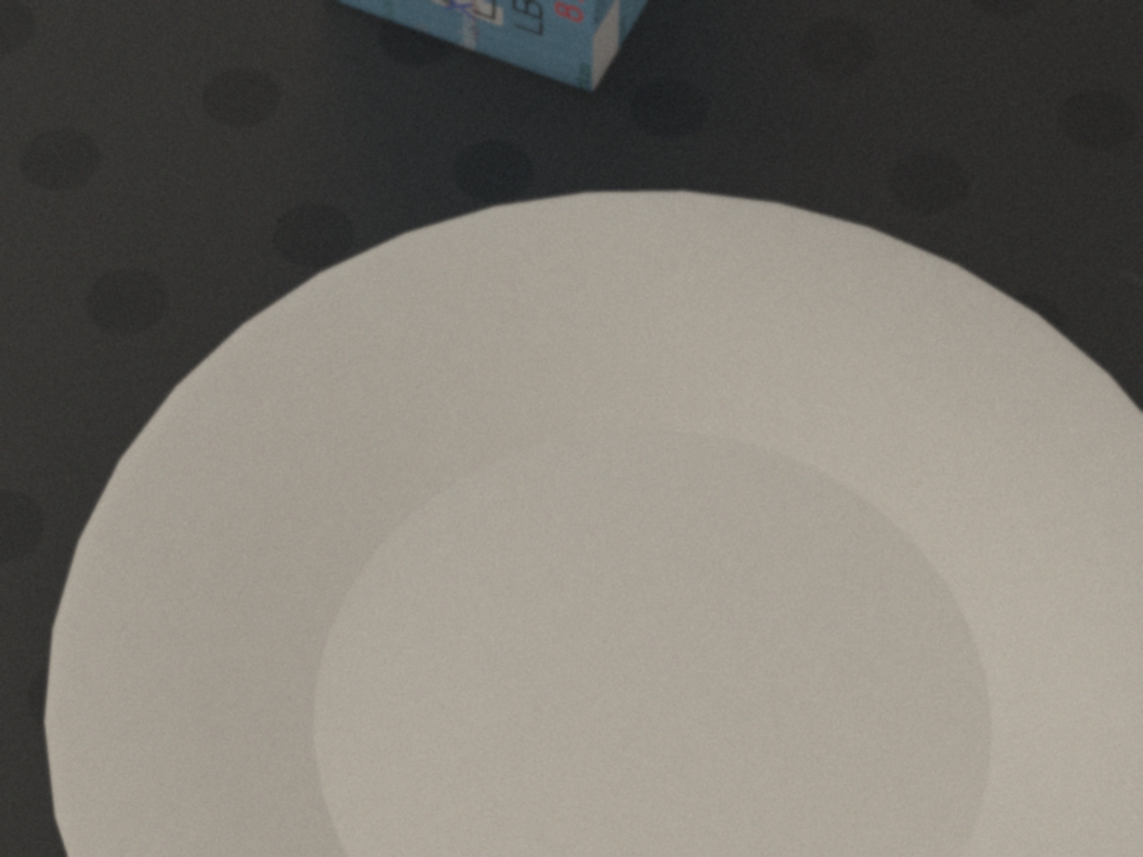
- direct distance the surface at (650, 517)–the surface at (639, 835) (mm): 68
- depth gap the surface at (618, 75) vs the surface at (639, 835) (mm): 106
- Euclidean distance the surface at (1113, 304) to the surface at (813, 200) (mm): 66
